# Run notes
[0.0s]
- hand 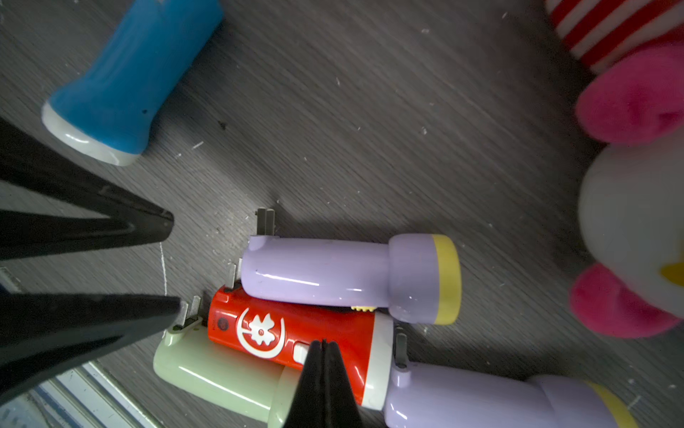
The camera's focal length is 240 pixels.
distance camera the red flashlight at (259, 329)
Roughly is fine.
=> 14 centimeters
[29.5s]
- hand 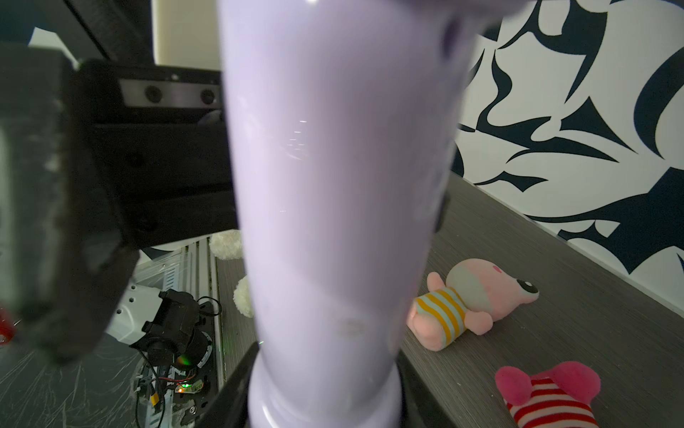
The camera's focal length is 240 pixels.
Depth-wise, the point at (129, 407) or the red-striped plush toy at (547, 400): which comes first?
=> The red-striped plush toy at (547, 400)
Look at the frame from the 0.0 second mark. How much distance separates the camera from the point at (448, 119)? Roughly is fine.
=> 14 centimeters
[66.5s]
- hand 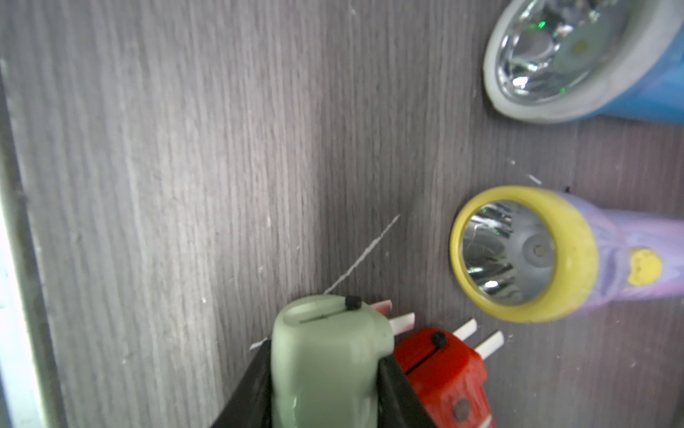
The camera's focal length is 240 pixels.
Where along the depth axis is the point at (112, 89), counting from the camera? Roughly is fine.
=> 7 centimeters
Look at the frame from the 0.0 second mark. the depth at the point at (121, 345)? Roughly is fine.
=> 8 centimeters
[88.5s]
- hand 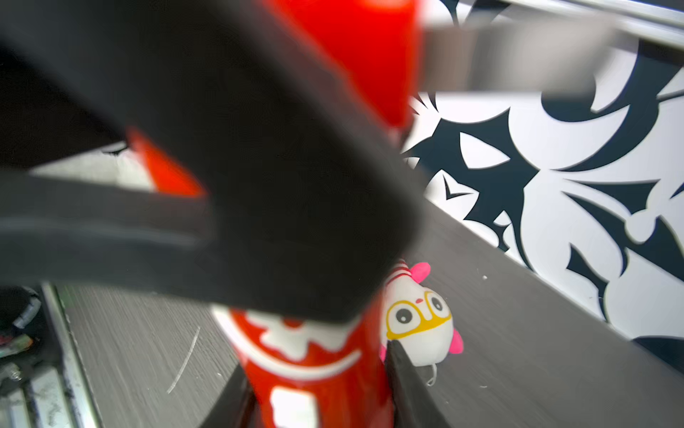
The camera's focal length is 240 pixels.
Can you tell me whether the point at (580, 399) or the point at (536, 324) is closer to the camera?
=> The point at (580, 399)
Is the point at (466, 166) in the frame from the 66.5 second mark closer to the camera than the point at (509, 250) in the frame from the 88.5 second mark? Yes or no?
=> Yes
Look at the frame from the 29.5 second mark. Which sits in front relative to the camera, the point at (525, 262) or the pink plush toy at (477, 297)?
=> The pink plush toy at (477, 297)
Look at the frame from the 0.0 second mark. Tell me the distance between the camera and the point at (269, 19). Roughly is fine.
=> 15 centimeters
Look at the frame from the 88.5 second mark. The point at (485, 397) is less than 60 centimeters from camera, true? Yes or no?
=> Yes
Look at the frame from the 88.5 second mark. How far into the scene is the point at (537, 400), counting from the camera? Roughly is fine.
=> 37 centimeters
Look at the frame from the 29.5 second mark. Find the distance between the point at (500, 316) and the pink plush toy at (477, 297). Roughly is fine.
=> 4 centimeters
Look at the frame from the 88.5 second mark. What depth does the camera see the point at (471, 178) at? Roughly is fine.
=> 57 centimeters
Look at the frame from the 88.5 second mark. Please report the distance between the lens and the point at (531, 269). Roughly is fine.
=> 55 centimeters
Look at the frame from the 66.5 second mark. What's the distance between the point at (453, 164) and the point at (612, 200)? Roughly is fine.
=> 10 centimeters
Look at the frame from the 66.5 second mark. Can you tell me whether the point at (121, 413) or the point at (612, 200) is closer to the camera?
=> The point at (121, 413)
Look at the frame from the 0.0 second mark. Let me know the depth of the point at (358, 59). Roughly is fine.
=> 15 centimeters
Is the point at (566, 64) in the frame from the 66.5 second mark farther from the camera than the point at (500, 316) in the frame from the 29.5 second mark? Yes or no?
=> No
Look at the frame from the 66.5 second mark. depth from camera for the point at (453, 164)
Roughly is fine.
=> 10 centimeters
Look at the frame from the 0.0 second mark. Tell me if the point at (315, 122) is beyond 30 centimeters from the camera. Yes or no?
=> No
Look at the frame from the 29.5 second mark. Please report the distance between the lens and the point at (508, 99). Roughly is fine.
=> 52 centimeters
